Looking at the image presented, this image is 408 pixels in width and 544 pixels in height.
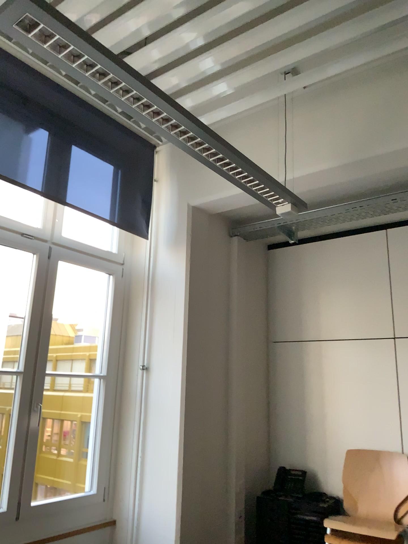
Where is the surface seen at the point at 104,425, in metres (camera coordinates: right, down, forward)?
(-0.68, 1.08, 3.09)

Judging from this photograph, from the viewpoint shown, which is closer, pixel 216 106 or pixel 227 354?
pixel 216 106

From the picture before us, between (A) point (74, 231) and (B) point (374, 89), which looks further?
(A) point (74, 231)

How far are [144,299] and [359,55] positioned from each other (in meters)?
2.01

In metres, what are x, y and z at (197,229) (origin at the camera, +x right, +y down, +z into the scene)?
(-0.04, -0.27, 3.32)

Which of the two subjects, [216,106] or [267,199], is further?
[216,106]

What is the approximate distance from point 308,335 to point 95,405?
1.70 m

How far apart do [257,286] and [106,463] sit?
1.73 meters

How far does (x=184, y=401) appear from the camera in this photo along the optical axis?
115 inches

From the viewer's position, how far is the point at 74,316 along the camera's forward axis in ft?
11.8

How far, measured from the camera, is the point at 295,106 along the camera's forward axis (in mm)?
2820

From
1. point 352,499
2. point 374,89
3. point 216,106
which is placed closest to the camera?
point 374,89

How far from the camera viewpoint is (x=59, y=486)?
3422 mm

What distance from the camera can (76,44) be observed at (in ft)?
4.26

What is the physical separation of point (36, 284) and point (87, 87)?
1637 mm

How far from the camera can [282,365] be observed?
3.69m

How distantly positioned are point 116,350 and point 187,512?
1.13 meters

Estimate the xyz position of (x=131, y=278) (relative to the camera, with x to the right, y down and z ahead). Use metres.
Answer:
(-0.52, 0.09, 3.29)

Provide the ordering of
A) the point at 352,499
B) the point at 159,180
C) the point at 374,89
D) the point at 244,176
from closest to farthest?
1. the point at 244,176
2. the point at 374,89
3. the point at 352,499
4. the point at 159,180

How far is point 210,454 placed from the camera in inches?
121

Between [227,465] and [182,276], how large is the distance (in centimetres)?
136

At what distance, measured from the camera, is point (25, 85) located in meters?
2.83

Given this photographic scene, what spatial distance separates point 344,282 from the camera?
3533mm
